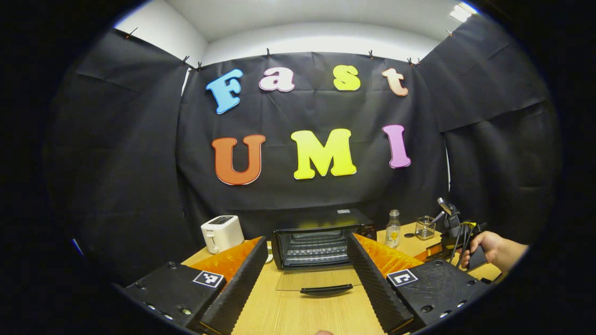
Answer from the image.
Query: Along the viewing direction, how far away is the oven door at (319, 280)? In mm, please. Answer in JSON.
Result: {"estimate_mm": 408}
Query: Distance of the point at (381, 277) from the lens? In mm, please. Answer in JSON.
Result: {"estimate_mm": 66}
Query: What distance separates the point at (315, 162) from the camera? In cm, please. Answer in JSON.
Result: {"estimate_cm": 86.9}
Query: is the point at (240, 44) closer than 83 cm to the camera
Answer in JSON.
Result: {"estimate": false}
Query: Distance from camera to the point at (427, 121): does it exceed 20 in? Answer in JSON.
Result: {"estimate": true}
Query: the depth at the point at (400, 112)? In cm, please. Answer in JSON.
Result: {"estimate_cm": 85.1}
